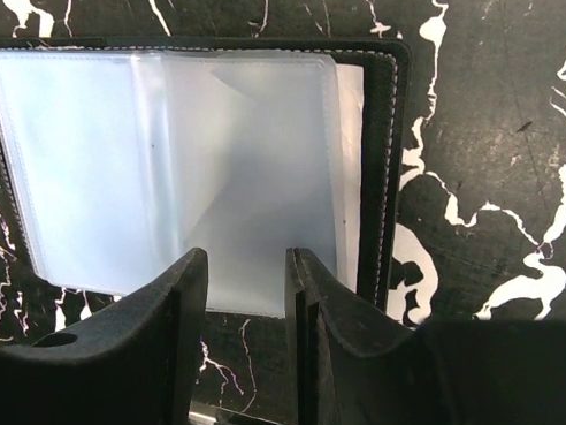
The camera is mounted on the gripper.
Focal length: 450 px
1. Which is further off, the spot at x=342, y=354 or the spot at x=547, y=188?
the spot at x=547, y=188
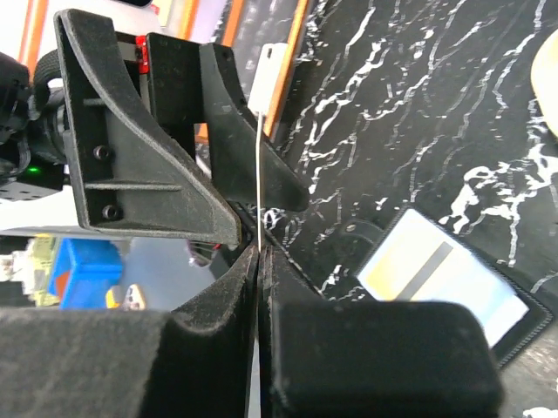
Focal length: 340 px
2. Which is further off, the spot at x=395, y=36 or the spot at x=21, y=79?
the spot at x=395, y=36
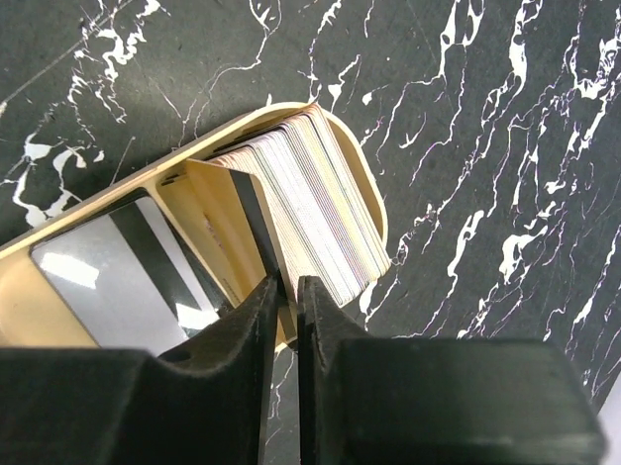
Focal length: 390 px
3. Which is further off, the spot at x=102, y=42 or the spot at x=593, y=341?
the spot at x=593, y=341
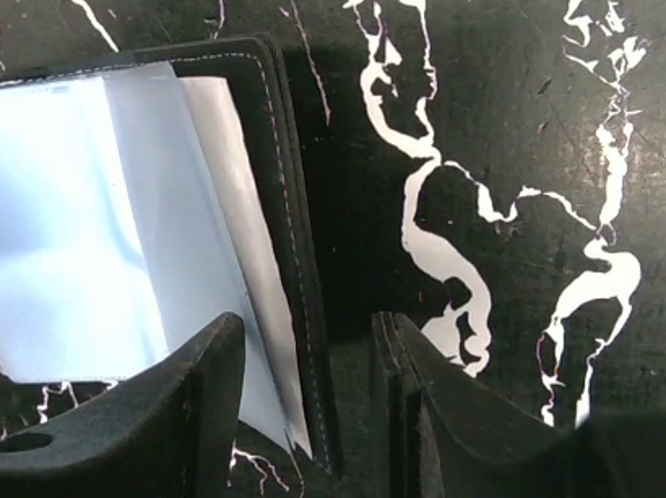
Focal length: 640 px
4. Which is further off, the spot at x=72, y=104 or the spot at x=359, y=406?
the spot at x=359, y=406
